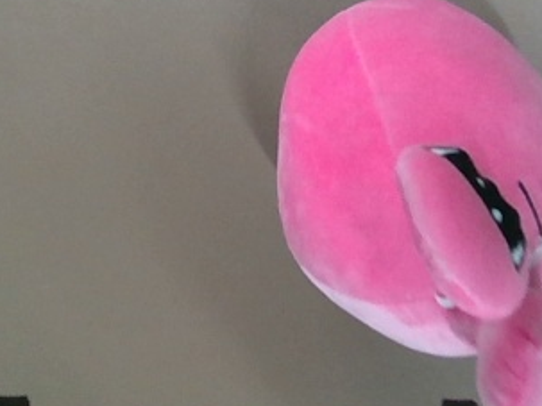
(1) is the camera less than 1000 millimetres away from the spot at pixel 142,109
Solution: Yes
(2) Which is closer to where the photo was taken from, the spot at pixel 262,204 or the spot at pixel 516,70?
Solution: The spot at pixel 516,70
(3) Is the spot at pixel 399,312 more than 600 millimetres from where the picture was taken?
Solution: No
(4) Identify the one closer to the camera: the spot at pixel 365,310 or the spot at pixel 256,333.
Solution: The spot at pixel 365,310
(5) What's the distance from my viewpoint to the spot at pixel 415,299 in mm? No need to be exact.
Solution: 282 millimetres
(6) What's the as-the-crow-flies distance from the spot at pixel 516,70 to the spot at pixel 399,312 in mm? No need to be exact.
Solution: 116 millimetres
